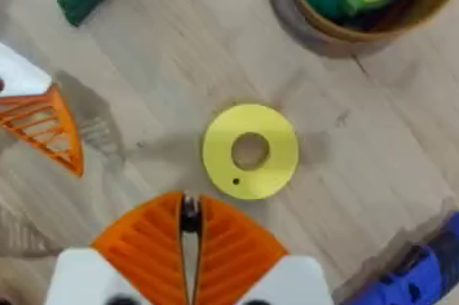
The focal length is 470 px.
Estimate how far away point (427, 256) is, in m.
0.434
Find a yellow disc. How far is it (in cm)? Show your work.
Pixel: (252, 184)
Endpoints: (203, 151), (298, 151)
Size in the image = 298 - 203 = 95 px
Real size ≈ 8.7 cm
Depth = focal length · real size / size in the image = 470 · 8.7 / 95 = 43.0 cm
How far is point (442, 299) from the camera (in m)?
0.472
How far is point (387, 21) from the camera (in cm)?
39.0
